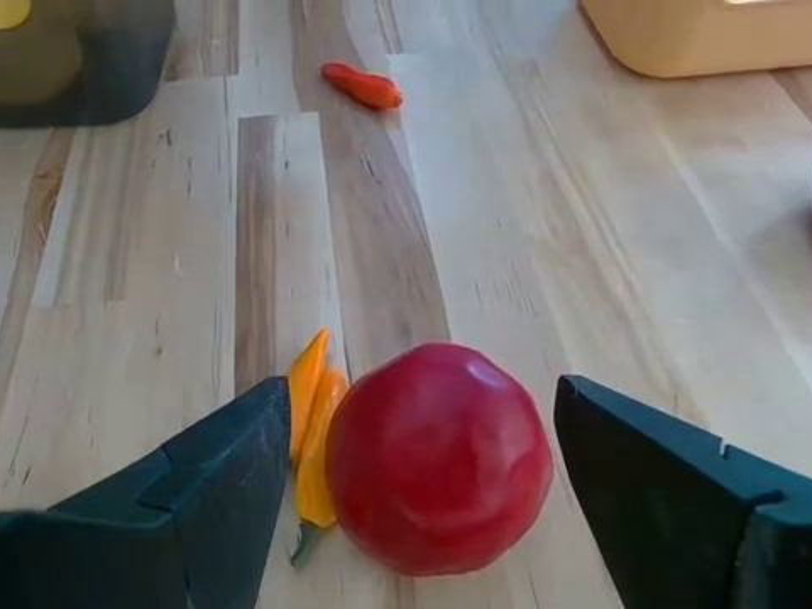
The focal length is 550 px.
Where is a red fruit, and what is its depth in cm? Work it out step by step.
Position in the image: (435, 457)
Opposite edges: (355, 543), (517, 381)
Apparent span = √((517 − 355)² + (543 − 381)²) = 229 px
Actual span ≈ 6.3 cm
Depth = focal length × actual span ÷ apparent span = 550 × 6.3 ÷ 229 = 15.1 cm
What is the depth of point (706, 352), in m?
0.220
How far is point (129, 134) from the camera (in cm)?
29.2
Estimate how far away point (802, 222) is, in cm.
25.7
